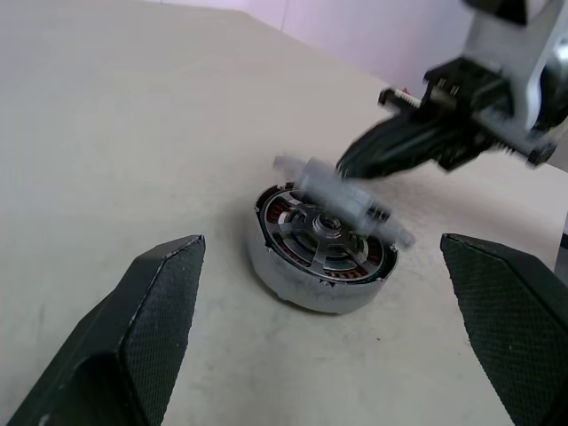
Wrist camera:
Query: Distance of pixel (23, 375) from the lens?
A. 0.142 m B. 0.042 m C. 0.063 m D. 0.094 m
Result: A
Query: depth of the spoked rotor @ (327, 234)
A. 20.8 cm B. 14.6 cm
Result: A
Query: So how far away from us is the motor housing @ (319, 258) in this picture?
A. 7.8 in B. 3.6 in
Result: A
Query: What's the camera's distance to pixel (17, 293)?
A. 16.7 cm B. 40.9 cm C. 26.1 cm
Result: A
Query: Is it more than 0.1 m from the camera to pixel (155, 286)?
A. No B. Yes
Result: A
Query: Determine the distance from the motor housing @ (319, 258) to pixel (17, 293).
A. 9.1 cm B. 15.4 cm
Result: B
